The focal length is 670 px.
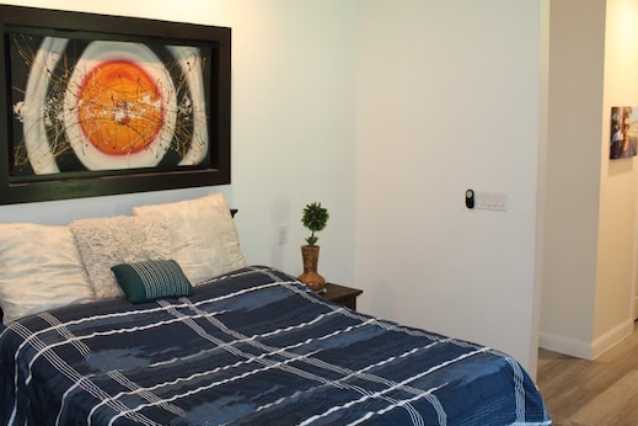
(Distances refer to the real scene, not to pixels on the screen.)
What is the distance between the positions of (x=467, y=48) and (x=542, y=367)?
2162mm

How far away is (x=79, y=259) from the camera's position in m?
3.03

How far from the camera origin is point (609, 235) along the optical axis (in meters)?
4.79

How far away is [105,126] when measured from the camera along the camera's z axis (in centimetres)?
332

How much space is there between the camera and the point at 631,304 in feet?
17.1

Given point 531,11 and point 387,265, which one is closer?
point 531,11

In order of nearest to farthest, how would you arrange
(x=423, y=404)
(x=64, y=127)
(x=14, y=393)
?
(x=423, y=404) < (x=14, y=393) < (x=64, y=127)

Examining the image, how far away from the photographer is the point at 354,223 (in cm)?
471

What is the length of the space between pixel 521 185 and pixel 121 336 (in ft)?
7.76

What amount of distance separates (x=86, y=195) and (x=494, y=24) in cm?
245

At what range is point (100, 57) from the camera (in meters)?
3.26

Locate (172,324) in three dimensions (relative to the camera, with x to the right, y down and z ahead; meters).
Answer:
(-0.62, 0.47, 2.84)

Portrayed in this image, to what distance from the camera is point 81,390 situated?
2.30 meters

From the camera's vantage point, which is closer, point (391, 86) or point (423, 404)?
point (423, 404)

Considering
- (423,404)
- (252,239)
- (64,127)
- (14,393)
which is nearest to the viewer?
(423,404)

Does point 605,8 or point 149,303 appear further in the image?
point 605,8

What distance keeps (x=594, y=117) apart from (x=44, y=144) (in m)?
3.46

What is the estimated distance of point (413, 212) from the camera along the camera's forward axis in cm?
440

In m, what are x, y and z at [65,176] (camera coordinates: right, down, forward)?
(-1.22, -0.17, 3.21)

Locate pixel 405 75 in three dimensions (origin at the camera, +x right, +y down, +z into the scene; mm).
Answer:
(558, -889, 4319)

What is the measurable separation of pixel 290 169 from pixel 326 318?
1472mm

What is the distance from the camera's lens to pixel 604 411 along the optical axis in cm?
382

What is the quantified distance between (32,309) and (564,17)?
12.6 feet
